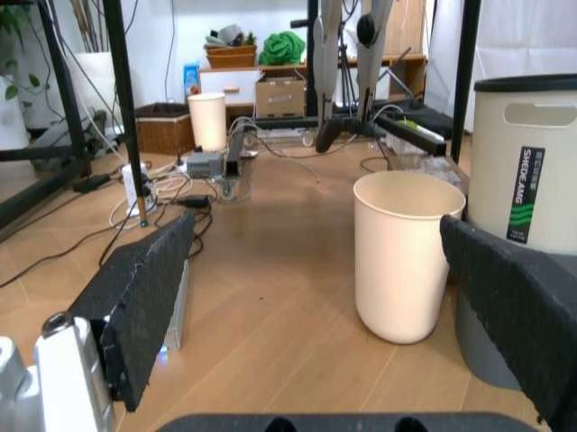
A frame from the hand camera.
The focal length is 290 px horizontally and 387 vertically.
The point at x=45, y=124 — depth in centimetres? Answer in JSON.
Answer: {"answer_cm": 255}
closest to cam between the point at x=492, y=148 and the point at x=274, y=394? Answer in JSON.
Answer: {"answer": "point at x=492, y=148"}
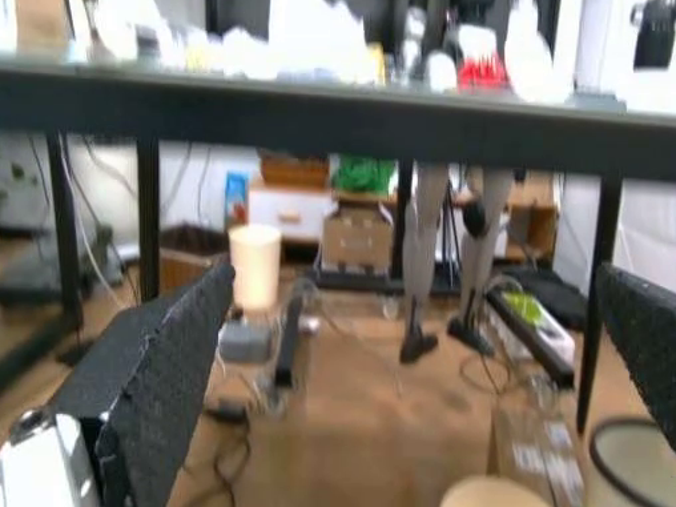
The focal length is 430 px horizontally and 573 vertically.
The point at x=346, y=502 — depth in centimetres? Answer in JSON.
Answer: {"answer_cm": 113}
closest to cam between the point at x=662, y=252 and the point at x=29, y=226? Answer in JSON.
Answer: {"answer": "point at x=662, y=252"}
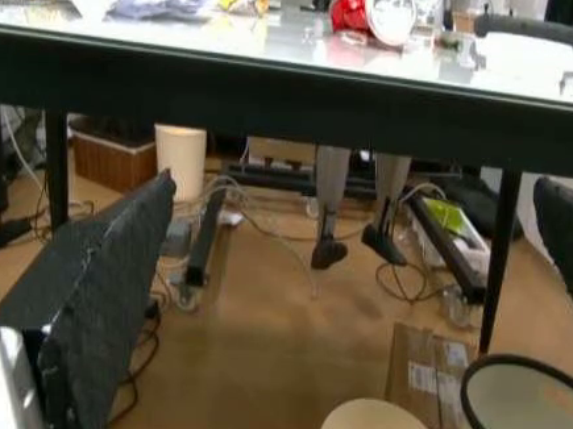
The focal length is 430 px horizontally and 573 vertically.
The point at x=145, y=150 — depth in centimetres? Answer in JSON.
Answer: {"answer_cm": 209}
closest to cam between the point at x=33, y=209 and the point at x=228, y=398? Answer in JSON.
Answer: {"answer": "point at x=228, y=398"}
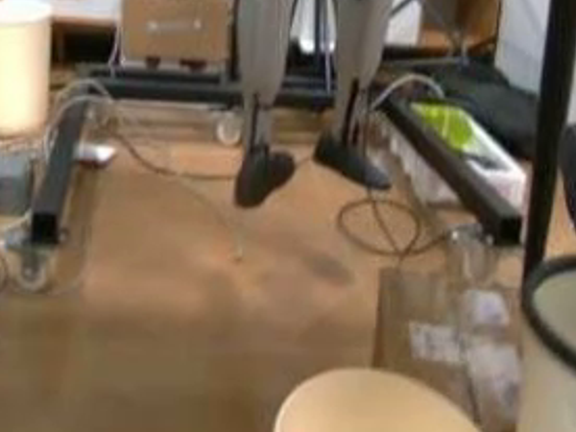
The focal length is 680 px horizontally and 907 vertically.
The point at x=226, y=293 — depth in centimetres? Answer in JSON.
Answer: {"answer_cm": 144}
closest to cam between the point at x=205, y=168 and the point at x=462, y=26? Answer in JSON.
Answer: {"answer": "point at x=205, y=168"}
